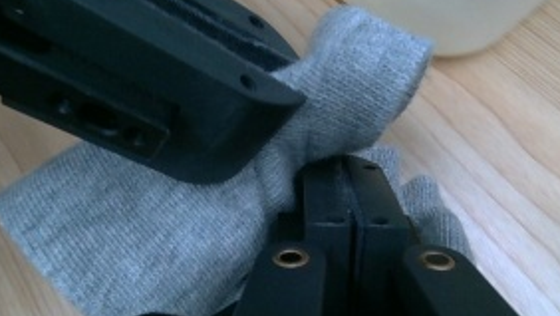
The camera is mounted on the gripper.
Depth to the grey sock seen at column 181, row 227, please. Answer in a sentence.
Relative to the camera, the grey sock seen at column 181, row 227 sits at a depth of 8.3 centimeters.
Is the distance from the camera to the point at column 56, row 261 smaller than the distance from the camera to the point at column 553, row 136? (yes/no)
yes
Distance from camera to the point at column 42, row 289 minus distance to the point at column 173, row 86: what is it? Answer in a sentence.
Along the optical axis, the point at column 42, row 289 is offset behind the point at column 173, row 86 by 5.4 centimeters.
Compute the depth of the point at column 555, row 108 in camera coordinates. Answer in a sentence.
The camera is separated from the point at column 555, row 108 by 12.9 centimeters.
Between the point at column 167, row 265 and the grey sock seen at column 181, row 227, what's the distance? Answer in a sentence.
The vector from the point at column 167, row 265 to the grey sock seen at column 181, row 227 has a length of 0.8 centimeters.
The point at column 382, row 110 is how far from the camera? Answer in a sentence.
Seen from the camera, the point at column 382, row 110 lies at a depth of 7.6 centimeters.
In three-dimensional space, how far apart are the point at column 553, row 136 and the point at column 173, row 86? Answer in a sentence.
As the crow flies, the point at column 553, row 136 to the point at column 173, row 86 is 11.5 centimeters.
